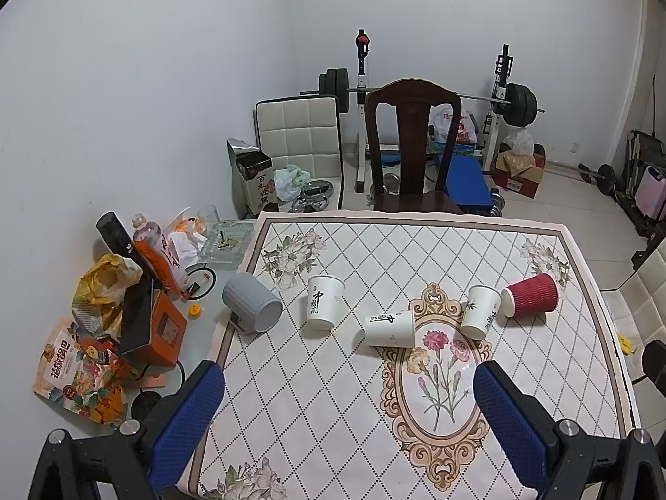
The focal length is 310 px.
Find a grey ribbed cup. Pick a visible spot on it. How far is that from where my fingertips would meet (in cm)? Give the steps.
Where the fingertips would meet: pixel (346, 352), depth ≈ 13.1 cm
Grey ribbed cup: pixel (252, 303), depth ≈ 55.2 cm
Ahead = object depth − fingertip depth = 55.2 − 13.1 = 42.1 cm
Right of the fingertips ≈ -17.7 cm
Down from the fingertips ≈ 2.2 cm
Distance = √(ahead² + right² + down²) = √(42.1² + (-17.7)² + 2.2²) = 45.7 cm
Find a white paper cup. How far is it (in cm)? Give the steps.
Pixel: (324, 302)
Opposite edges: (323, 330), (326, 275)
Apparent size = √((326 − 323)² + (330 − 275)²) = 55 px
True size ≈ 10.7 cm
Distance from the camera = focal length × true size / apparent size = 310 × 10.7 / 55 = 60.3 cm
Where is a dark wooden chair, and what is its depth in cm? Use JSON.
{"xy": [412, 145], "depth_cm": 125.2}
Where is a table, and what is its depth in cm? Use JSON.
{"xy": [325, 433], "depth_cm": 46.4}
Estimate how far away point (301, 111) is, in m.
1.296
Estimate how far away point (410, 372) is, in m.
0.528
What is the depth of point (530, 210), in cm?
194.8
